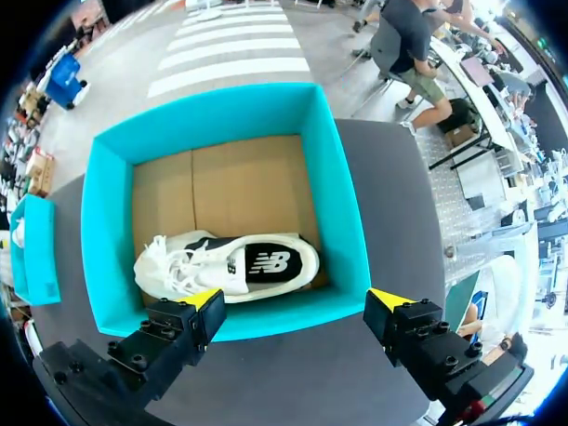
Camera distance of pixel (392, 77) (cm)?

Close to 92.5 cm.

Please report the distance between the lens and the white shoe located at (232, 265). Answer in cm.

Depth: 21.5 cm.

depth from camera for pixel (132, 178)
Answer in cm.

Around 31.1 cm.

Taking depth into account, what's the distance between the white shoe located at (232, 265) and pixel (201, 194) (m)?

~0.168 m

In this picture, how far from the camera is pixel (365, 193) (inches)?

That's 14.4 in.

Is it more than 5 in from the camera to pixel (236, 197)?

yes

